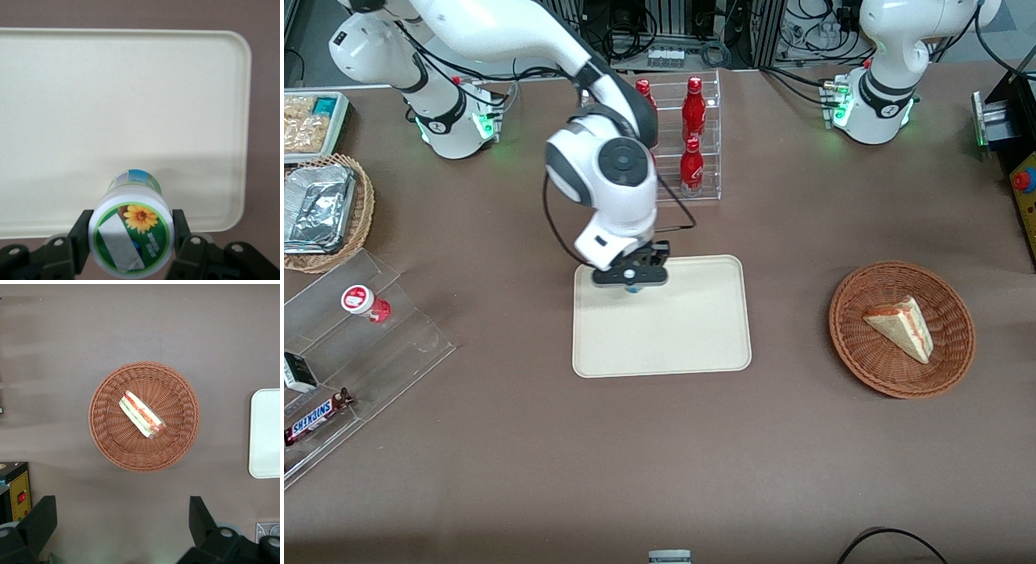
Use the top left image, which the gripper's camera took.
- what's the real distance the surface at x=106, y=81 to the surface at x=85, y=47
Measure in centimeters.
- Roughly 5.0 cm.
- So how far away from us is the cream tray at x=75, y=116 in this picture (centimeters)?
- Roughly 29.9 cm.
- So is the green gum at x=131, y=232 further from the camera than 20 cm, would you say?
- No.
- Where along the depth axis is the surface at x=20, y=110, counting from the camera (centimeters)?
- Roughly 29.6 cm.
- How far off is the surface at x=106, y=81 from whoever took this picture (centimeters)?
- Roughly 29.5 cm.
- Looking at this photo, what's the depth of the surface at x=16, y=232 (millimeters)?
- Roughly 313 mm.
